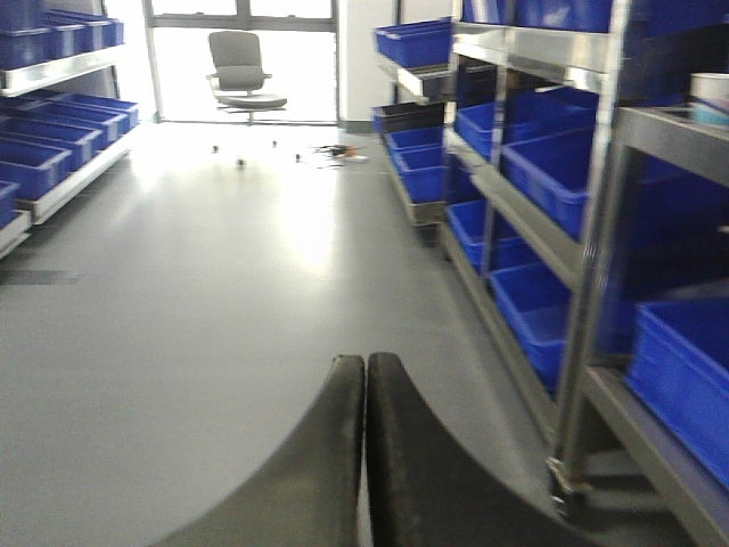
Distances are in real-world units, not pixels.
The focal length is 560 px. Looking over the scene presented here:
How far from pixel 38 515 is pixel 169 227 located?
6.009ft

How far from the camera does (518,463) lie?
1391 mm

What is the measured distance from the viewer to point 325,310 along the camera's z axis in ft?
6.94

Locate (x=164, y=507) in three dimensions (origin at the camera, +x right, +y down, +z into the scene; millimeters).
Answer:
(-439, 560, 1254)

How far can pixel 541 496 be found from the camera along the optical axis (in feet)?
4.28

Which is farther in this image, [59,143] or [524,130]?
[59,143]

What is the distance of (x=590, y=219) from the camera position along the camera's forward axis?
1114 millimetres

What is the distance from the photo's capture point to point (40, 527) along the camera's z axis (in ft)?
4.11

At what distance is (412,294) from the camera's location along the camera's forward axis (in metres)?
2.21

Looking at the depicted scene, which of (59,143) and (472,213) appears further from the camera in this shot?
(59,143)

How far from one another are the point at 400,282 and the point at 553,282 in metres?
0.68

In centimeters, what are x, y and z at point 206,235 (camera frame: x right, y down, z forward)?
(-78.9, -9.8, 284.2)

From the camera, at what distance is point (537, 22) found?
1.43 metres

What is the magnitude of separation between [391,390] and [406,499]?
0.100ft

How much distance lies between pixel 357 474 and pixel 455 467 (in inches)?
0.56

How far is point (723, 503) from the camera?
2.616 feet

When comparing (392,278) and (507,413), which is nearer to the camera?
(507,413)
